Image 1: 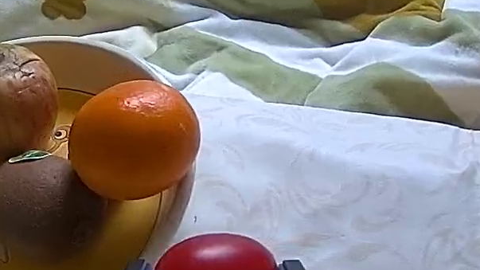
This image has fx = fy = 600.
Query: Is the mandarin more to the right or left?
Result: left
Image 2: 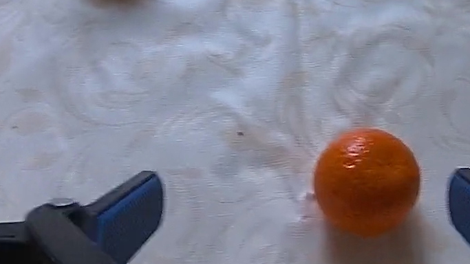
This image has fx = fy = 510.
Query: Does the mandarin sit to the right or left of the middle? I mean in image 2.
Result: right
